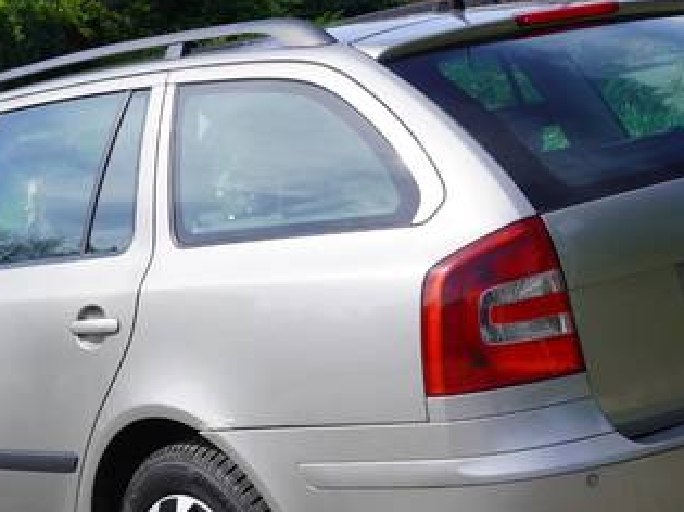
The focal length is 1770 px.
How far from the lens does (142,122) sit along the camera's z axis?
189 inches

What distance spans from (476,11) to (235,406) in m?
1.35

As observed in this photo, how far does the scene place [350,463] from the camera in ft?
13.0

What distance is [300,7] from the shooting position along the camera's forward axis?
23723 mm

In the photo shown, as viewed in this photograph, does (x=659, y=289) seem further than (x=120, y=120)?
No

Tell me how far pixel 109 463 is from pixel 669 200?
5.37 ft

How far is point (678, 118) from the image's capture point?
14.1 ft

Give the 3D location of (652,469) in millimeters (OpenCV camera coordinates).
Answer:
(667, 459, 3796)

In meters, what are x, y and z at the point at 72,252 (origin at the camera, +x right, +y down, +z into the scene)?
(-0.74, -0.01, 4.84)

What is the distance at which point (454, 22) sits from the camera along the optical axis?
15.0 ft

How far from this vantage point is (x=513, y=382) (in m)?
3.80

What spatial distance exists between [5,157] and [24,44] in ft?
37.0

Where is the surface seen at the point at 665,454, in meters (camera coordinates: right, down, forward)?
(0.70, 0.43, 3.81)

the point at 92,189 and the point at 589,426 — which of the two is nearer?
the point at 589,426

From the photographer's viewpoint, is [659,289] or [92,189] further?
[92,189]

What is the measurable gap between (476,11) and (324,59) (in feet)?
1.96

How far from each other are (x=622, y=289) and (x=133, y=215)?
1.42 metres

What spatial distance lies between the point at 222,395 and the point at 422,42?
1.00 meters

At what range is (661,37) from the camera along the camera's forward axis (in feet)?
15.6

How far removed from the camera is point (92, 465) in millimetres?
4618

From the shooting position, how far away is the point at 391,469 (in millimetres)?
3897
